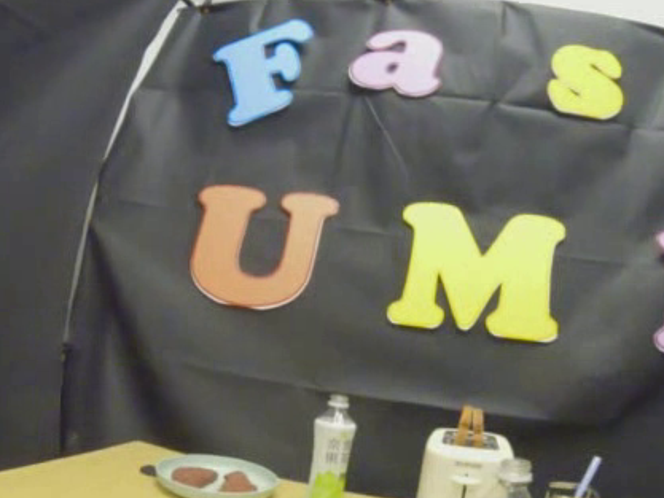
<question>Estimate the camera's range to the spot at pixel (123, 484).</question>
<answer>0.684 m</answer>
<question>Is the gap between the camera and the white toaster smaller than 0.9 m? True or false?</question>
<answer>true</answer>
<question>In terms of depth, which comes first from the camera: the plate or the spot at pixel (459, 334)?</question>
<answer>the plate</answer>
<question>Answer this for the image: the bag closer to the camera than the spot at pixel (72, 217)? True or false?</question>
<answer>not found</answer>
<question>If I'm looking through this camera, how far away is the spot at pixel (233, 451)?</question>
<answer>0.959 m</answer>
